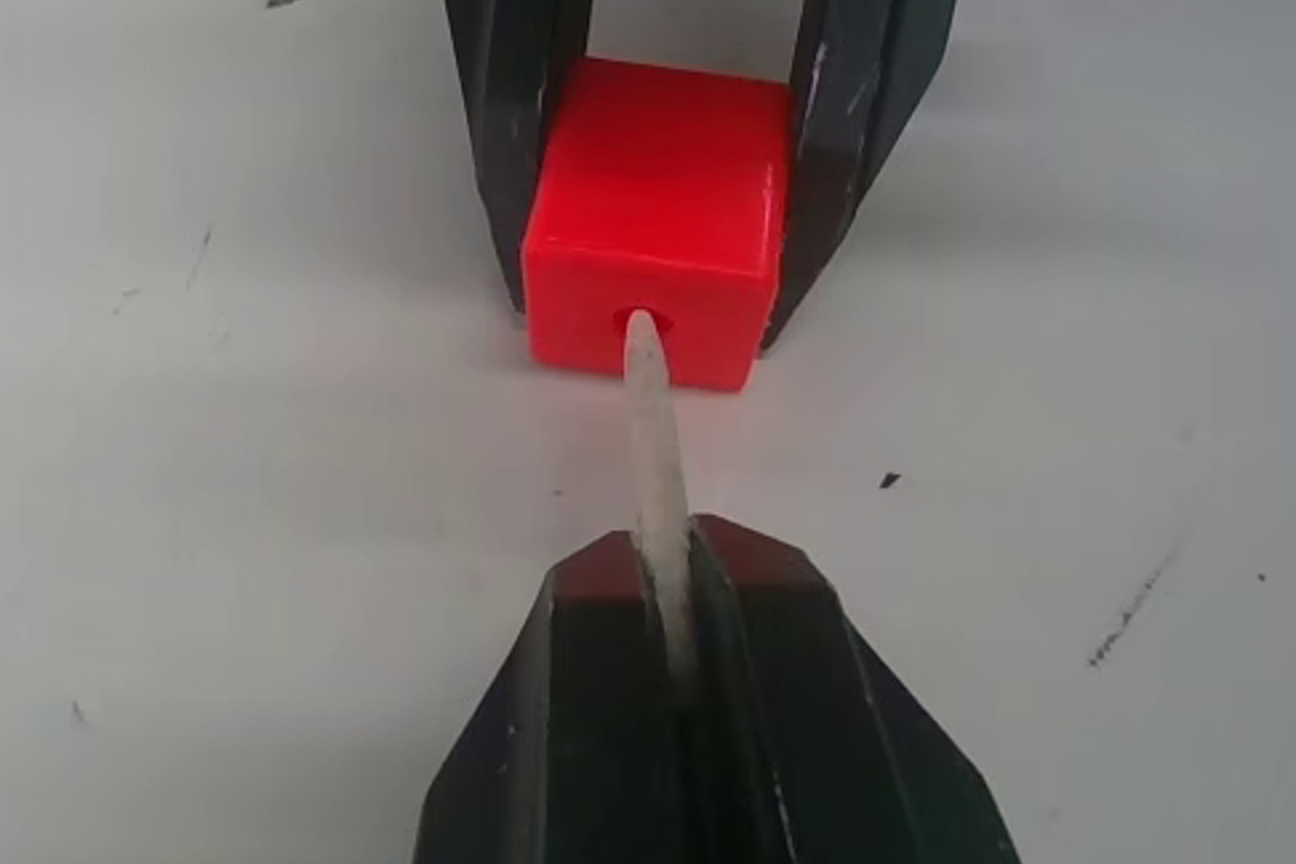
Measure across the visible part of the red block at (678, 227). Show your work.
Physical span ≈ 2.9 cm
Edges: (531, 206), (782, 242)
Span in pixels = √((782 - 531)² + (242 - 206)²) = 254 px
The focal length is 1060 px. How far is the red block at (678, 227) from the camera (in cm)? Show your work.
Depth = focal length · physical span / span in pixels = 1060 · 2.9 / 254 = 12.1 cm
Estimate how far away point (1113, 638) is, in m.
0.127
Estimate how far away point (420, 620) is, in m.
0.129
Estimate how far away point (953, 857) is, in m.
0.060
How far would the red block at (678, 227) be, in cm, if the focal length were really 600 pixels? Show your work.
Depth = focal length · physical span / span in pixels = 600 · 2.9 / 254 = 6.9 cm
